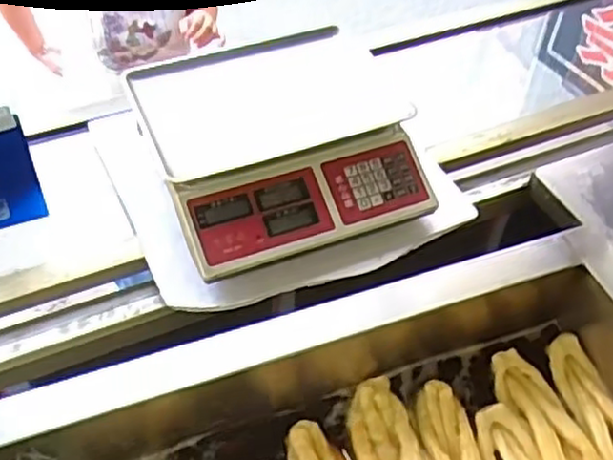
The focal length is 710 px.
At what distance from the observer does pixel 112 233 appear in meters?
0.948

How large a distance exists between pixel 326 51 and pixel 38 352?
0.567m

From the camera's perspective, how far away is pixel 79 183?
989 millimetres

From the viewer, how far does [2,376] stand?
86.7 centimetres

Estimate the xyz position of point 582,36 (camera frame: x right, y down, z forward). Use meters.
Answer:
(0.688, -0.483, 1.795)

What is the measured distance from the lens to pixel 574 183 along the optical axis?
1.041m

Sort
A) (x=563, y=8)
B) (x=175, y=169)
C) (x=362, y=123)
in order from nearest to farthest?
(x=175, y=169)
(x=362, y=123)
(x=563, y=8)

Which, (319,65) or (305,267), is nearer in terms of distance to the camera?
(305,267)

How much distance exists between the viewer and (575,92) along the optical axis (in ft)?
6.078

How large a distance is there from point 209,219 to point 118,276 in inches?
5.70

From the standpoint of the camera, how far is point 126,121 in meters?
1.034

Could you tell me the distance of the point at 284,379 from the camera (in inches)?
35.43

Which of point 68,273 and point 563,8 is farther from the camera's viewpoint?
point 563,8

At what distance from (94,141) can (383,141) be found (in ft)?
1.364

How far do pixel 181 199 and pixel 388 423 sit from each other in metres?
0.362

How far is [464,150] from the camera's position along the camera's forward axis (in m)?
1.060

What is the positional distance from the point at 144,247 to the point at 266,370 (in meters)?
0.222

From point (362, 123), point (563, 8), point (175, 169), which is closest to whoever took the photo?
point (175, 169)

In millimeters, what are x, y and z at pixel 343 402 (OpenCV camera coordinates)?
(45, 209, 865)

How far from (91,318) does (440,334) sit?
457 millimetres

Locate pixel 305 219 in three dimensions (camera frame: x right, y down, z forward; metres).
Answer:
(-0.001, -0.014, 0.883)

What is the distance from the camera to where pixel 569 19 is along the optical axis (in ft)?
5.953

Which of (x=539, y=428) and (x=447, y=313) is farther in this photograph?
(x=447, y=313)
